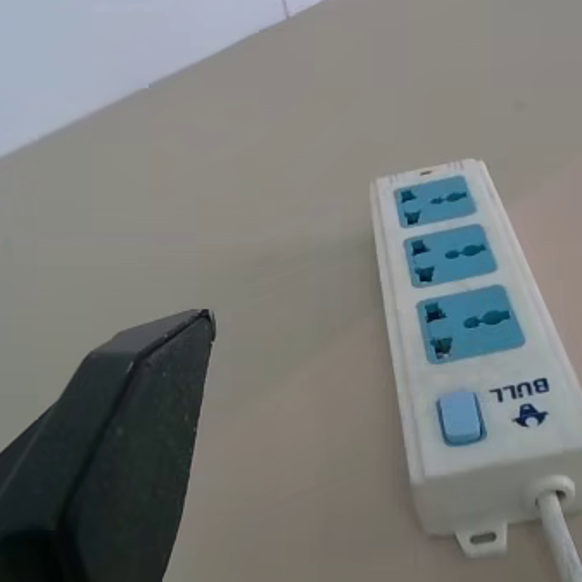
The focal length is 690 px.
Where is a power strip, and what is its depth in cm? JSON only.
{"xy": [501, 432], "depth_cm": 19.3}
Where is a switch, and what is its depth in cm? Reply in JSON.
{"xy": [460, 410], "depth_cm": 19.9}
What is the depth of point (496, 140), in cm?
38.8
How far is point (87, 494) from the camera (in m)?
0.062
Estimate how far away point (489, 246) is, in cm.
25.6
